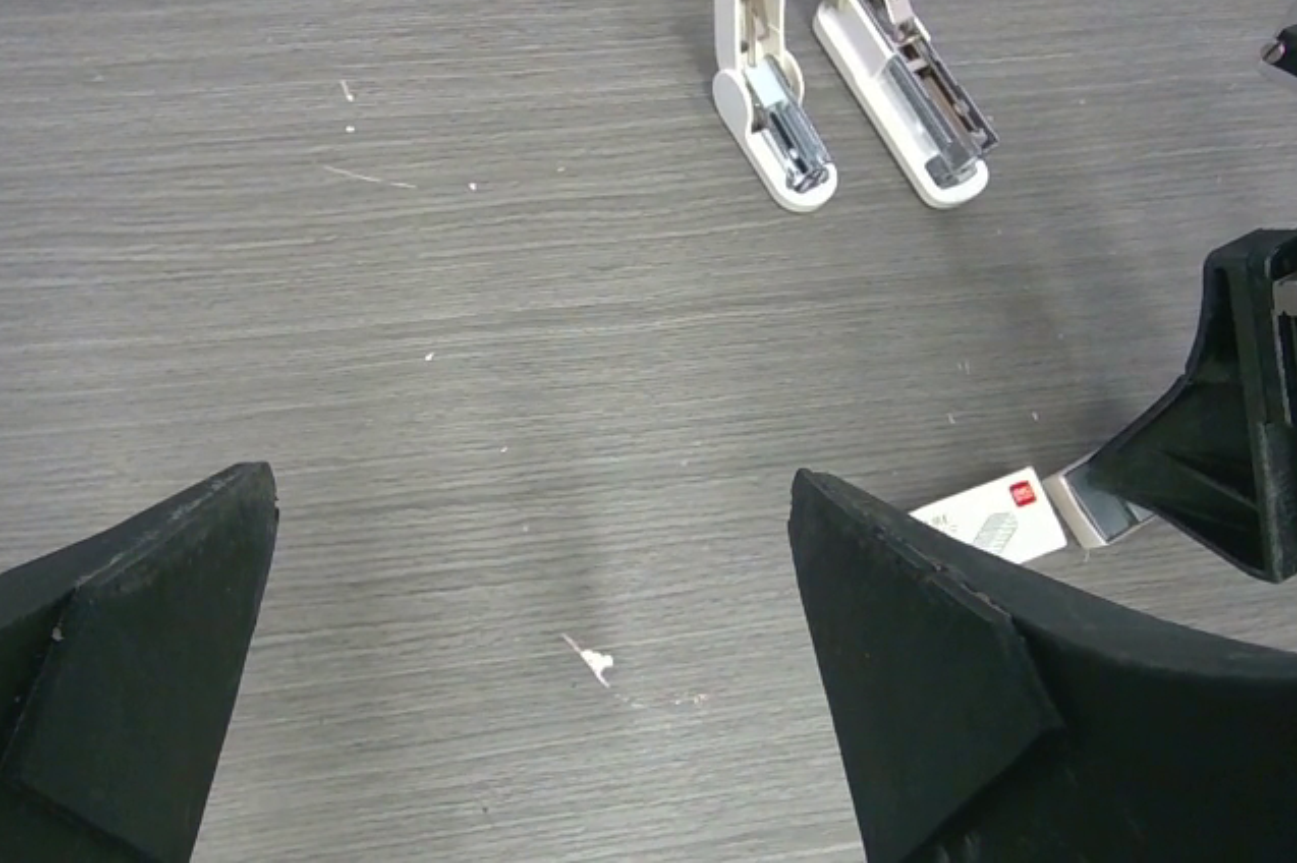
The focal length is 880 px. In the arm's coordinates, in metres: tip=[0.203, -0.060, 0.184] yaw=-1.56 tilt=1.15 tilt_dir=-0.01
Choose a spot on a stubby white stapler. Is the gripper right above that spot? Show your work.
Stubby white stapler: at (758, 80)
Where the gripper would land: (505, 562)
Offset right in the picture ≈ 0.097 m
Offset up in the picture ≈ 0.185 m
Picture right, in the arm's axes = (cos(yaw), sin(yaw)) = (cos(-1.56), sin(-1.56)) = (0.011, -1.000)
Picture up, in the arm's axes = (-sin(yaw), cos(yaw)) = (1.000, 0.011)
Move = offset right × picture right + offset up × picture up = 0.097 × (0.011, -1.000) + 0.185 × (1.000, 0.011) = (0.186, -0.095) m
Goal = tip + move = (0.203, -0.060) + (0.186, -0.095) = (0.389, -0.155) m
Length of the move = √(0.186² + (-0.095)²) = 0.209 m
Lined up (within 0.02 m)? 0.209 ≥ 0.02, so no
